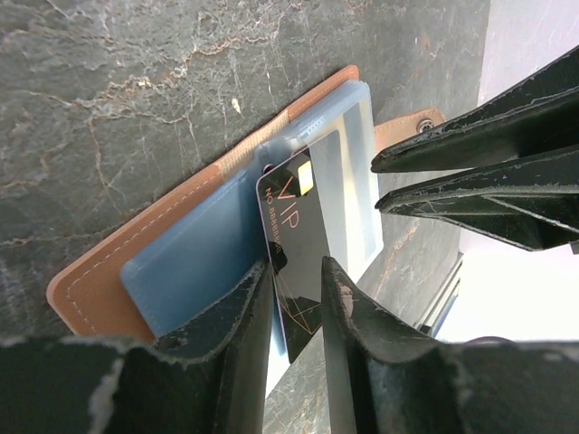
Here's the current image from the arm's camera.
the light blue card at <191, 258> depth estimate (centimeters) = 11.9
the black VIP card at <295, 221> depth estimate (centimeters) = 14.8
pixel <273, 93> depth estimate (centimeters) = 14.6
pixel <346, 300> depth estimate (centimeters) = 9.9
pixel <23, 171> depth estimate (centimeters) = 8.2
